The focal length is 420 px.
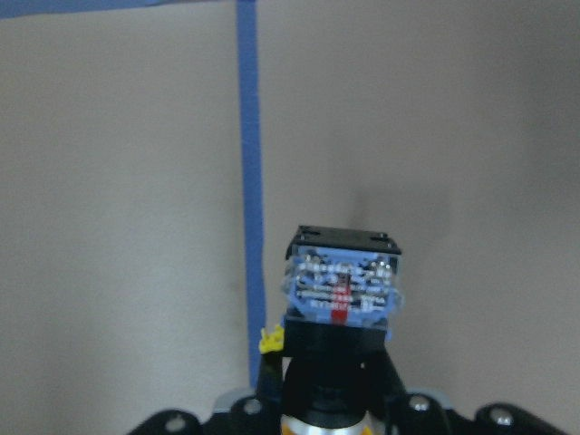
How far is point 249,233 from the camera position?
0.214 meters

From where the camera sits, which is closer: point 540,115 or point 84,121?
point 540,115

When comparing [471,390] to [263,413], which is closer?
[263,413]

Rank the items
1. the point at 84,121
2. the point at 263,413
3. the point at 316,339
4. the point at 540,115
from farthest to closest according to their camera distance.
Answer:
the point at 84,121 > the point at 540,115 > the point at 316,339 > the point at 263,413

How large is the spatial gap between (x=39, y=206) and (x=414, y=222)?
0.196 metres

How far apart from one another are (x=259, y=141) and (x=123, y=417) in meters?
0.164

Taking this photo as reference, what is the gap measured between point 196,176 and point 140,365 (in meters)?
0.105

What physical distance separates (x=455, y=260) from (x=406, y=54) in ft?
0.335

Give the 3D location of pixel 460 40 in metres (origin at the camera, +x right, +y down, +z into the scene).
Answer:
(0.080, -0.085, 0.199)

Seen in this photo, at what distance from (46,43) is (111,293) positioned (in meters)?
0.135

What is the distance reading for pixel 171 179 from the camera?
216 mm

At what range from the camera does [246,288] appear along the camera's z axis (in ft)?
0.707

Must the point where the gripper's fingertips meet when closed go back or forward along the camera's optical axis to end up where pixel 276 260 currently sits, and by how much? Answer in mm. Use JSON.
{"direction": "forward", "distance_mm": 53}

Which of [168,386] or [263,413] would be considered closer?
[263,413]

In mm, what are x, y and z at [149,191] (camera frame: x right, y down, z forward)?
(-73, -14, 218)

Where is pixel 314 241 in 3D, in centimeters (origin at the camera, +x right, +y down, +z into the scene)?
(0.7, 0.7, 12.9)

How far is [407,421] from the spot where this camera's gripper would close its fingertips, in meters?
0.058

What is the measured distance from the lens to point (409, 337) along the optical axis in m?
0.209

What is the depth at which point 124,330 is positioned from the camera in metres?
0.223

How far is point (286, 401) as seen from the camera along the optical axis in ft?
0.453

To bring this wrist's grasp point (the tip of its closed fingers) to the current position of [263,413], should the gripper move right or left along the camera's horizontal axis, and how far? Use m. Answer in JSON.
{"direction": "left", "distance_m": 0.020}

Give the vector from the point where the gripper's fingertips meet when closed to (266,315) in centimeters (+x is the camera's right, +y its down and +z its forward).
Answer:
(-2.5, -0.8, 5.5)

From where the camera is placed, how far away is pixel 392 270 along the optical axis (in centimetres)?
12.8

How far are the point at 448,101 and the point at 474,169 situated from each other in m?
0.035

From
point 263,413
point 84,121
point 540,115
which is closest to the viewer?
point 263,413

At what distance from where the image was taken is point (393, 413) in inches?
4.48

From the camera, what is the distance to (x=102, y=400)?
227 mm
